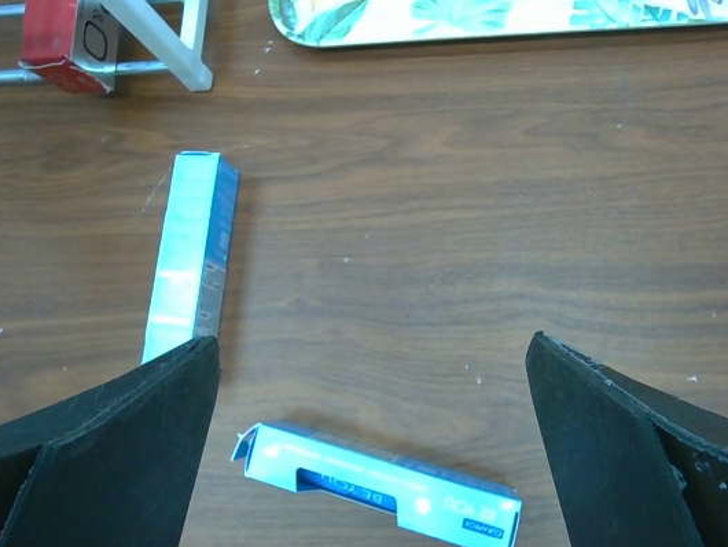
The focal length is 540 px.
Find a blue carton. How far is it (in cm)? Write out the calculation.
Position in the image: (470, 513)
Opposite edges: (239, 437), (516, 526)
Size in the image = √((516 − 239)² + (526 − 437)²) = 291 px
True size ≈ 16.9 cm
Distance = focal length × true size ÷ size in the image = 540 × 16.9 ÷ 291 = 31.4 cm
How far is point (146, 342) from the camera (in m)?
0.347
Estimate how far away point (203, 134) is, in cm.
41.1
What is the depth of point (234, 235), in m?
0.392
